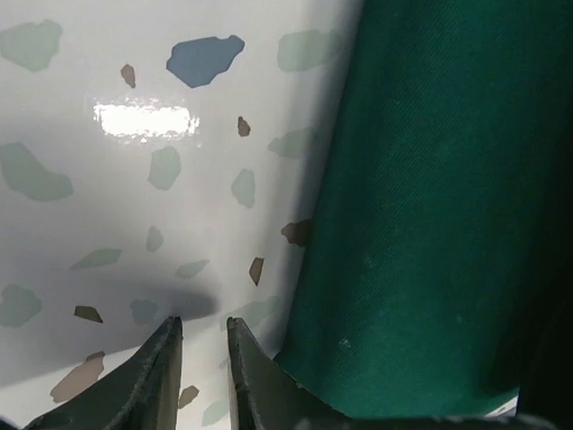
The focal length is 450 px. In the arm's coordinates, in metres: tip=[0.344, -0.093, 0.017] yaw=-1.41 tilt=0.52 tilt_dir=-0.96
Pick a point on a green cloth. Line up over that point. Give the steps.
Green cloth: at (452, 210)
Going straight down, the gripper lands at: (198, 312)
Offset right in the image ~ 0.064 m
Offset up in the image ~ 0.041 m
Image right, in the arm's axes = (cos(yaw), sin(yaw)) = (cos(-1.41), sin(-1.41)) = (0.160, -0.987)
Image up, in the arm's axes = (-sin(yaw), cos(yaw)) = (0.987, 0.160)
Move = offset right * image right + offset up * image up = 0.064 * (0.160, -0.987) + 0.041 * (0.987, 0.160) = (0.051, -0.057) m
Target = tip + move = (0.344, -0.093) + (0.051, -0.057) = (0.395, -0.150) m
Distance to move = sqrt(0.051**2 + (-0.057)**2) = 0.076 m
Lined up already (within 0.02 m)? 0.076 >= 0.02, so no
